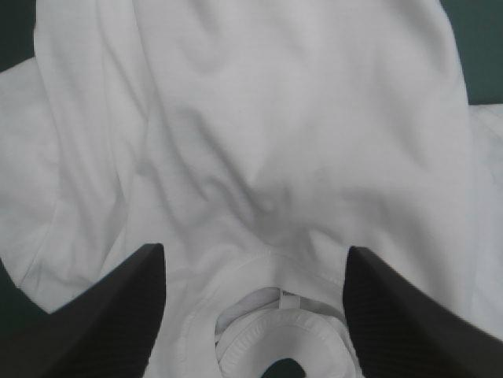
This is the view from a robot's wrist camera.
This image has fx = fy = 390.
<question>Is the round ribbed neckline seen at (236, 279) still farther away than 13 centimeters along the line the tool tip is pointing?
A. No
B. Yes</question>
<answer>A. No</answer>
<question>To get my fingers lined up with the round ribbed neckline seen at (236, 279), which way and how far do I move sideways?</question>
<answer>Left 1.0 centimeters.</answer>
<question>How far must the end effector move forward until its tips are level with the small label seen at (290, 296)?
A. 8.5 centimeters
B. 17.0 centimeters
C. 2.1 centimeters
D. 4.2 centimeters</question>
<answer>A. 8.5 centimeters</answer>
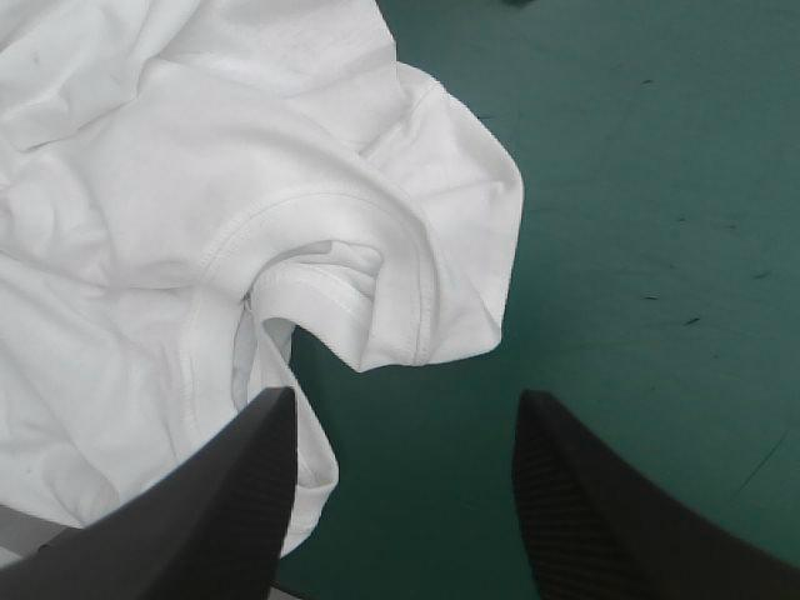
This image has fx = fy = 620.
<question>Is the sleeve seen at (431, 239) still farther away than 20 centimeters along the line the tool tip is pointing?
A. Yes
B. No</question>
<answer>B. No</answer>
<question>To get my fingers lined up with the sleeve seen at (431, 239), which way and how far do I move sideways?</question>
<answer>Right 1.1 centimeters.</answer>
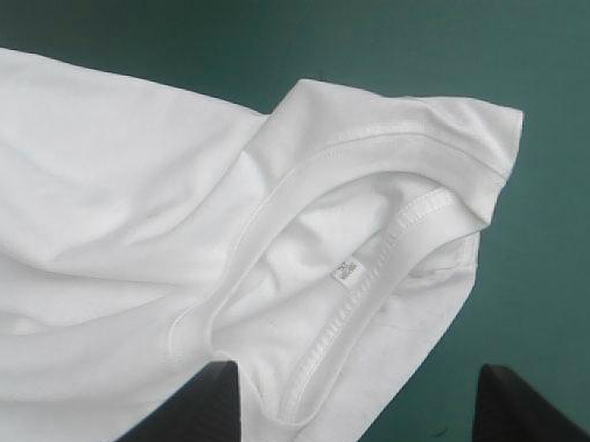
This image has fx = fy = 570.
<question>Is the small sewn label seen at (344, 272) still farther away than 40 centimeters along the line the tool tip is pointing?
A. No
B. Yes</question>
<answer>A. No</answer>
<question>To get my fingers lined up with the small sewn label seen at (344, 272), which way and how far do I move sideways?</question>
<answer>Left 0.5 centimeters.</answer>
